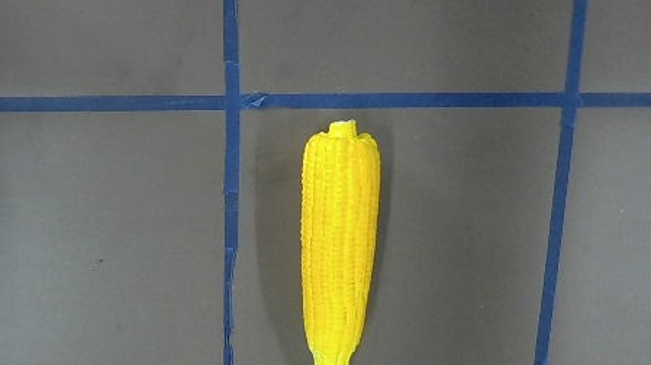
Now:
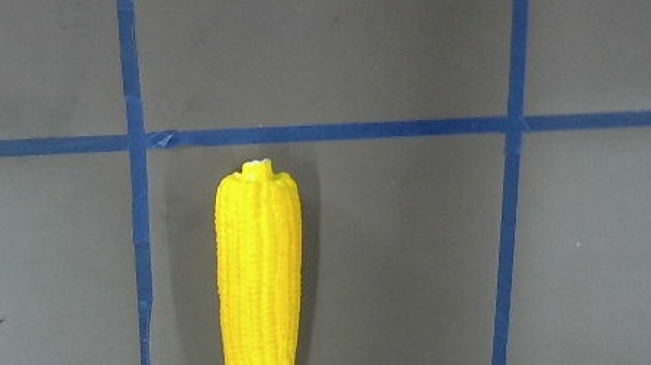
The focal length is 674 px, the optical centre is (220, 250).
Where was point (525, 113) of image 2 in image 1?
[581, 90]
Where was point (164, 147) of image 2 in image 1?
[257, 107]
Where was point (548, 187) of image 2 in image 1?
[598, 157]
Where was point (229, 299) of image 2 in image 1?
[313, 244]
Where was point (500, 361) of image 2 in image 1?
[547, 315]
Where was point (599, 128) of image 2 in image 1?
[646, 104]
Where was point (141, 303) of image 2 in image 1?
[227, 249]
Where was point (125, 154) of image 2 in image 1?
[221, 113]
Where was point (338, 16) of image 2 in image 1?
out of view
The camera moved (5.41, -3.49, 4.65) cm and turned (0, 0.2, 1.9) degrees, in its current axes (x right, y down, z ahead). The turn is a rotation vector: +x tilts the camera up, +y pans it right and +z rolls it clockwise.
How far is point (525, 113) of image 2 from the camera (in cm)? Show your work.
Same point in image 1: (581, 90)
Lens distortion: small
With the camera's turn undone = (581, 90) rotated by (0, -0.2, -1.9) degrees = (572, 78)
Parallax in x = 572 - 525 = 47 px
Pixels from centre = 572 - 220 = 352 px
Depth = (focal length * move right - pixels from centre * move ahead) / parallax = (674 * 5.41 - 352 * 4.65) / 47 = (3646.34 - 1636.8) / 47 = 2009.54 / 47 = 42.8 cm
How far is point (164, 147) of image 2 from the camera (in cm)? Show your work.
Same point in image 1: (257, 107)
Lens distortion: small
With the camera's turn undone = (257, 107) rotated by (0, -0.2, -1.9) degrees = (250, 106)
Parallax in x = 250 - 164 = 86 px
Pixels from centre = 250 - 220 = 30 px
Depth = (focal length * move right - pixels from centre * move ahead) / parallax = (674 * 5.41 - 30 * 4.65) / 86 = (3646.34 - 139.5) / 86 = 3506.84 / 86 = 40.8 cm
